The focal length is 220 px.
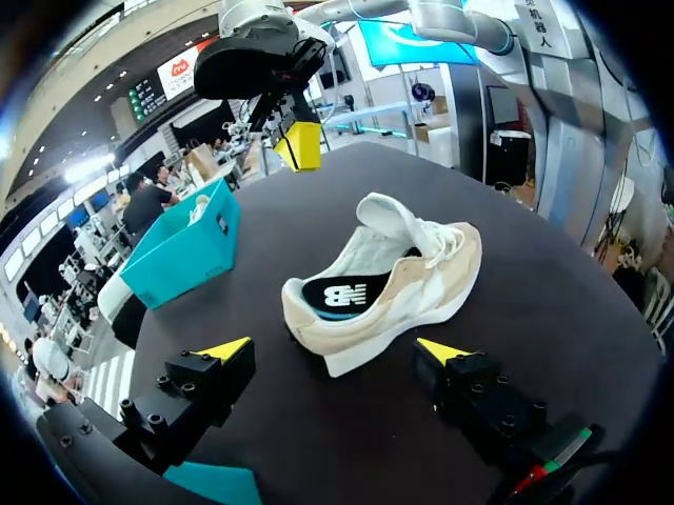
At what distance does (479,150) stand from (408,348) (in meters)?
2.19

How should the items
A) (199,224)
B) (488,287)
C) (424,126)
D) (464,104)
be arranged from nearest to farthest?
1. (488,287)
2. (199,224)
3. (464,104)
4. (424,126)

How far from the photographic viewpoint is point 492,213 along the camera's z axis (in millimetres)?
370

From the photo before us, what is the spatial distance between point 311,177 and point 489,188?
0.59 metres

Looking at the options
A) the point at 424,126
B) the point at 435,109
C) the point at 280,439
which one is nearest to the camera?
the point at 280,439

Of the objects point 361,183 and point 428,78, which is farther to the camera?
point 428,78

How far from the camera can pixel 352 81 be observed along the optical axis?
415.1 centimetres

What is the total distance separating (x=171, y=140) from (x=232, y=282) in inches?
279.37

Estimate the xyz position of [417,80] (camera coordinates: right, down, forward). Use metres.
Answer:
(1.319, -2.825, 2.516)

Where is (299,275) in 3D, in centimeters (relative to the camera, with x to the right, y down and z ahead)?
(-6.2, 3.0, 39.2)

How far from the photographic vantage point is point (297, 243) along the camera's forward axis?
0.47m

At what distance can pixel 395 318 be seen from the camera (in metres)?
0.21

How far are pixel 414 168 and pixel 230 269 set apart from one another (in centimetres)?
58.0

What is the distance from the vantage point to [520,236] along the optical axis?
30.2 cm

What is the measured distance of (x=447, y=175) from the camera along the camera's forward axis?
20.85 inches

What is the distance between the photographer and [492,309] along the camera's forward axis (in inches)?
9.24

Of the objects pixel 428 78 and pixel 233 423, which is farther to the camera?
pixel 428 78

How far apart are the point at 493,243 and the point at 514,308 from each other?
13.5 cm

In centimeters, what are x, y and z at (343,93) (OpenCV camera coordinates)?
(24.8, -440.3, 475.4)

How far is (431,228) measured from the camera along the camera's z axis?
0.796 feet

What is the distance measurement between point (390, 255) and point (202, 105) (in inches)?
279.32

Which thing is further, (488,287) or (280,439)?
(488,287)

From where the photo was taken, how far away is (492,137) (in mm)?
1406
